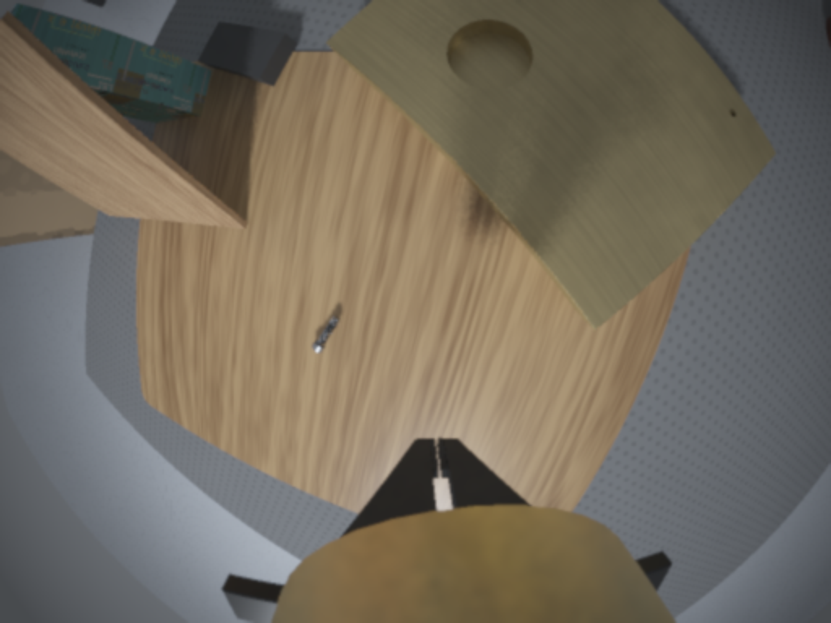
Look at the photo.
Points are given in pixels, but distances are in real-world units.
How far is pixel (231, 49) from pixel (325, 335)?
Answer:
20 cm
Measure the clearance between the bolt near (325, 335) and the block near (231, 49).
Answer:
15 cm
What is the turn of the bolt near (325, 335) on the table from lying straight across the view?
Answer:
54°
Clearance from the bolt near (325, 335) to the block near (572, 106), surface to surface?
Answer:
10 cm
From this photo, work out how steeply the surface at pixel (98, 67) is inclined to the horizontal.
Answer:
90°
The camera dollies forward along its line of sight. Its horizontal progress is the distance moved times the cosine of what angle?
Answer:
72°
